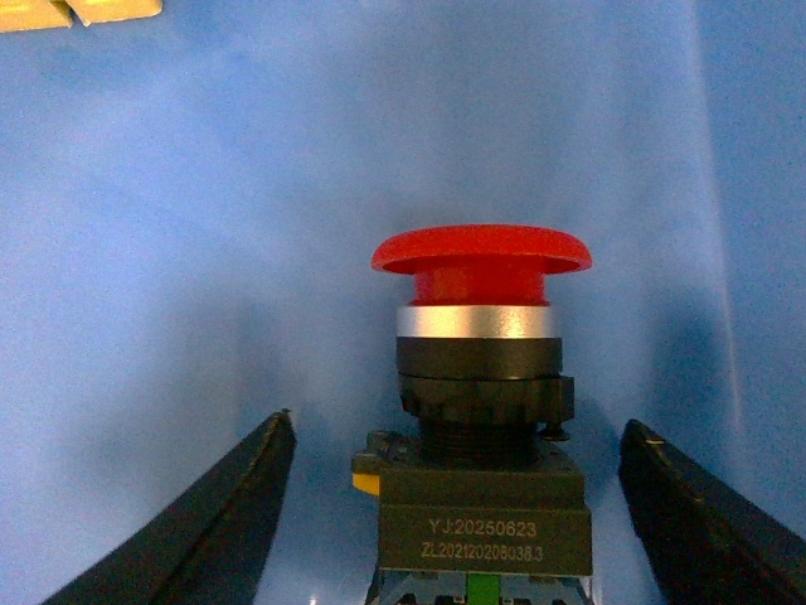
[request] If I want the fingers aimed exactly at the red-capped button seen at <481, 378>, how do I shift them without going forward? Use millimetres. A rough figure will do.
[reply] Right by 5 mm, up by 16 mm
